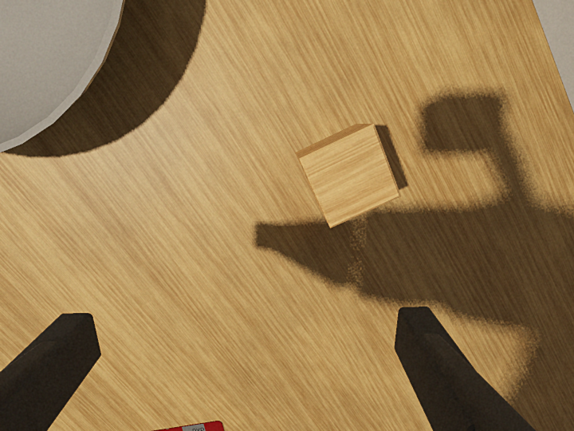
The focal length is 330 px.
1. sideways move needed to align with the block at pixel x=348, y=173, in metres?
right: 0.041
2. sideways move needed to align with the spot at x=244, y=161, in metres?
left: 0.010
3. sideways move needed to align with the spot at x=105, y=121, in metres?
left: 0.084
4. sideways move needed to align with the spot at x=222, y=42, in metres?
left: 0.020
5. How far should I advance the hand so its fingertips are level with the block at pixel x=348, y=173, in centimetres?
6.9
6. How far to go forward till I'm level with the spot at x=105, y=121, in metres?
0.106
